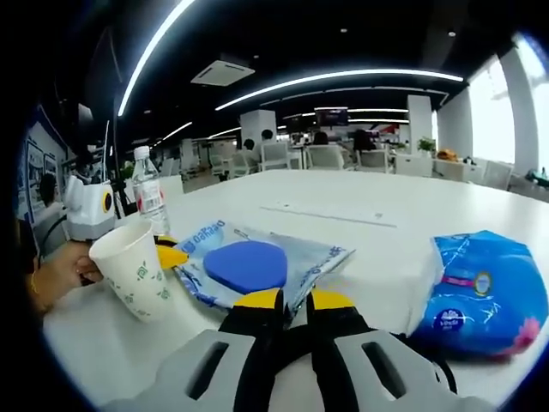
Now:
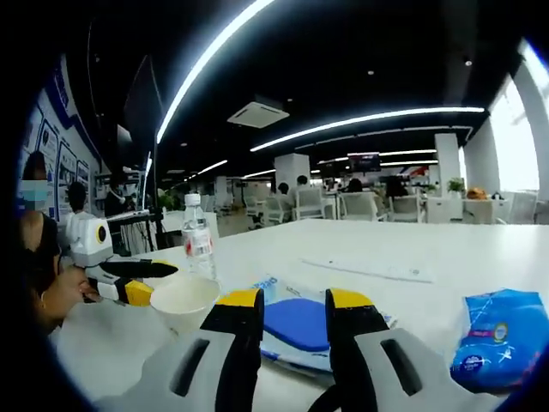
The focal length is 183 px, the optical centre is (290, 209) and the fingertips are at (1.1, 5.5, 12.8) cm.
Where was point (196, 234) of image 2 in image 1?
[145, 187]
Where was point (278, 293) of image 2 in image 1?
[225, 237]
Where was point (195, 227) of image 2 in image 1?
[144, 180]
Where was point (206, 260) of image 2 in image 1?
[157, 213]
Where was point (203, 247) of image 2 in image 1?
[153, 200]
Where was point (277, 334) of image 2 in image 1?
[221, 280]
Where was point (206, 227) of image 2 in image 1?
[156, 178]
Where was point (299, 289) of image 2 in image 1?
[248, 231]
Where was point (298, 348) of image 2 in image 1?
[241, 293]
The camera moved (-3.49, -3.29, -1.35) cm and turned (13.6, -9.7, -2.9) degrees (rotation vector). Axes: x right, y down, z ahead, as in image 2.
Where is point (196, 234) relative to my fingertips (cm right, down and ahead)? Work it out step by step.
Match in image 1: (145, 187)
Lens distortion: too large to triangulate
Depth by eye ~ 30.8 cm
Right of the camera ~ -17.7 cm
Down from the camera ~ 4.8 cm
Offset = (right, down, depth) - fingertips = (-17.7, 4.8, 30.8) - (1.1, 5.5, 12.8) = (-18.8, -0.7, 18.0) cm
Between the fingers? no
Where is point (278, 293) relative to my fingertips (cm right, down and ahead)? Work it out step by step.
Match in image 1: (225, 237)
Lens distortion: too large to triangulate
Depth by eye ~ 25.8 cm
Right of the camera ~ -1.8 cm
Down from the camera ~ 12.8 cm
Offset = (right, down, depth) - fingertips = (-1.8, 12.8, 25.8) - (1.1, 5.5, 12.8) = (-2.9, 7.3, 13.0) cm
Between the fingers? no
